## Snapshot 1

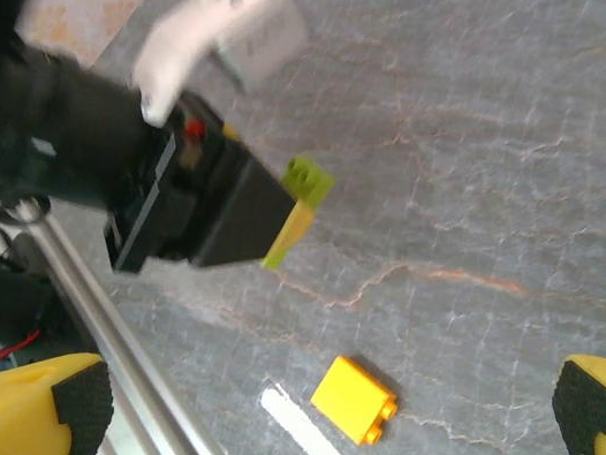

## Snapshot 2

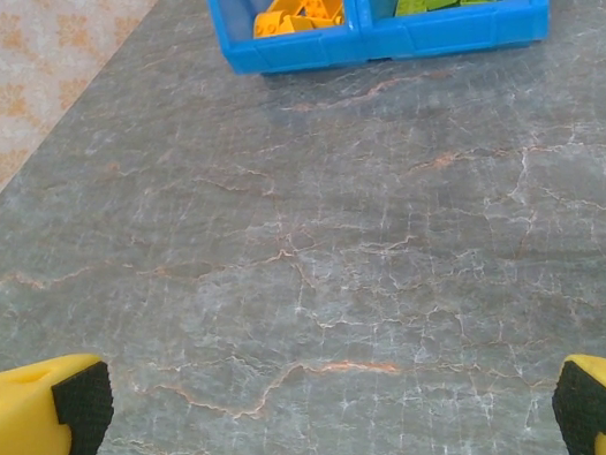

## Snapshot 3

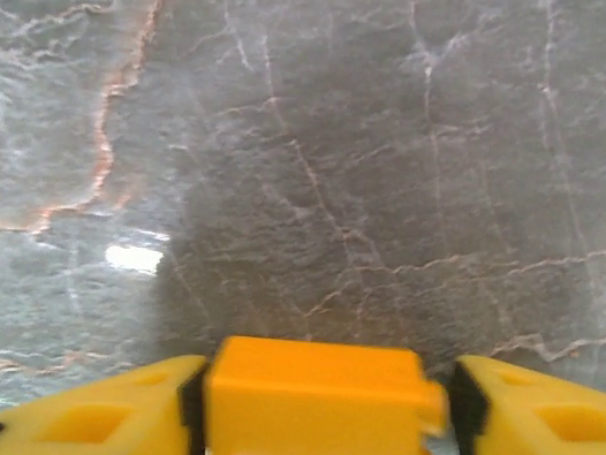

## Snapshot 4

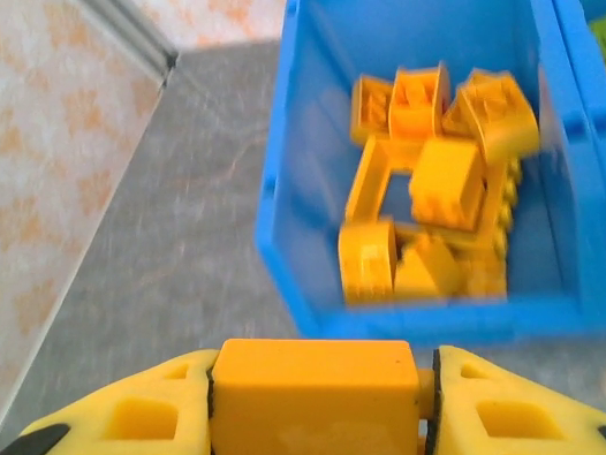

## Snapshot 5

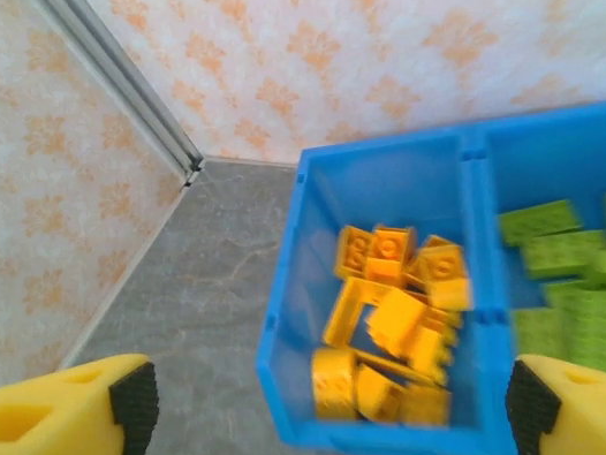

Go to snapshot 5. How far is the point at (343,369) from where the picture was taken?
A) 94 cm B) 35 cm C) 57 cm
B

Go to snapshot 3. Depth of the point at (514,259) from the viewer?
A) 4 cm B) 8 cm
B

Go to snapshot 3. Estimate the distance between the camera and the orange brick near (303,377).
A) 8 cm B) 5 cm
A

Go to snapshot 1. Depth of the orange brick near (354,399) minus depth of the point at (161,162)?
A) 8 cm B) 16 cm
A

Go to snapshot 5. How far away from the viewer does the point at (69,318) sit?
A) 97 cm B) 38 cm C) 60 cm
C

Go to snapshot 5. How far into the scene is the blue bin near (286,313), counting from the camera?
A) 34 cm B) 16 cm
A

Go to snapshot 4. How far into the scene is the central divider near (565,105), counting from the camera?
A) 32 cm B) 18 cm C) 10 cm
B

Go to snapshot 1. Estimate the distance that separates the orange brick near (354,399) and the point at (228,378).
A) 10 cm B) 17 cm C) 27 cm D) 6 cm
A

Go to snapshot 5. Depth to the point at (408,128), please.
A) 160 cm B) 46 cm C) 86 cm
B

